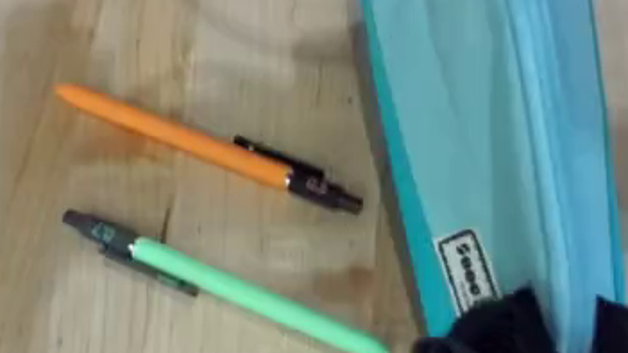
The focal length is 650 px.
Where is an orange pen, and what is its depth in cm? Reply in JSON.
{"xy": [249, 158], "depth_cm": 28.1}
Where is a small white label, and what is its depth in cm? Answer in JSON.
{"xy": [471, 284], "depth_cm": 19.6}
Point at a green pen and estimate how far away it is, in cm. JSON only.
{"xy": [133, 249], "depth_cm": 26.5}
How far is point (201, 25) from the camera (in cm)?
31.1
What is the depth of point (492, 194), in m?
0.194
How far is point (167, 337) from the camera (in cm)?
26.3
